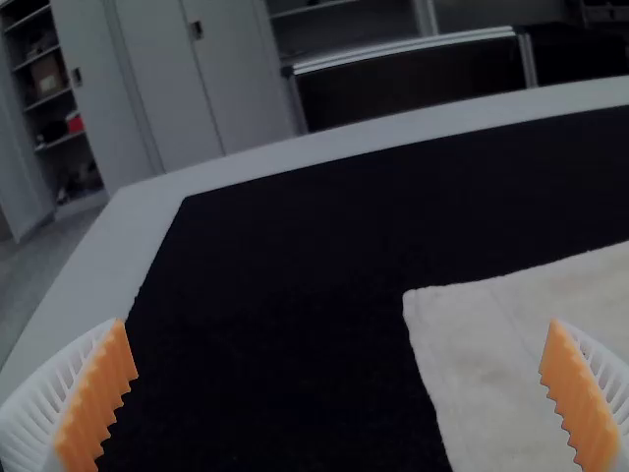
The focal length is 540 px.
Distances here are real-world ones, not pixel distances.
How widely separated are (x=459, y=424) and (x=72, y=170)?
428.4cm

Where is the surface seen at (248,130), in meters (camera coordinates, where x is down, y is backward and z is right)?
(-0.770, -3.510, -0.634)

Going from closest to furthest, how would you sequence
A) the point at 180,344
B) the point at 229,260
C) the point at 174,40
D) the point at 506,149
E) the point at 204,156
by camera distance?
1. the point at 180,344
2. the point at 229,260
3. the point at 506,149
4. the point at 174,40
5. the point at 204,156

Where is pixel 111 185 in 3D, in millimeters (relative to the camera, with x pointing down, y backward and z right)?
(-394, -3232, -1513)

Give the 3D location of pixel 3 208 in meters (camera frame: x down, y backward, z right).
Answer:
(-0.267, -3.174, -2.465)

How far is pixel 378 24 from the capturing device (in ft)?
11.92

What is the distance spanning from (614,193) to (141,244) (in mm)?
650

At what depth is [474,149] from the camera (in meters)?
0.78

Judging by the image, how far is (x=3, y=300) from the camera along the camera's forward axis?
2.61 meters

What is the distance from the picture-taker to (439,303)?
464 millimetres

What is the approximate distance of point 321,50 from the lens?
3.64 meters

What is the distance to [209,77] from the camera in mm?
3330

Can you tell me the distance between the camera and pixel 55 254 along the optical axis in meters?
3.02

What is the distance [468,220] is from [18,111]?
153.77 inches

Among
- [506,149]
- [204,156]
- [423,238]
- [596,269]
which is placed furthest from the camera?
[204,156]

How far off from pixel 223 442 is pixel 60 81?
3838 millimetres

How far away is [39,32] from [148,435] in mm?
4043

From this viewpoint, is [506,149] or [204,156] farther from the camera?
[204,156]

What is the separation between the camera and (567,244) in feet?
1.62

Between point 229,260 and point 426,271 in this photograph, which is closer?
point 426,271

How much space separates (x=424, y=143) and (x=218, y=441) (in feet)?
2.02

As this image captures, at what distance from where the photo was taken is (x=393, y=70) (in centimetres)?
156.6

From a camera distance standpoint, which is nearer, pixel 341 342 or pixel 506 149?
pixel 341 342
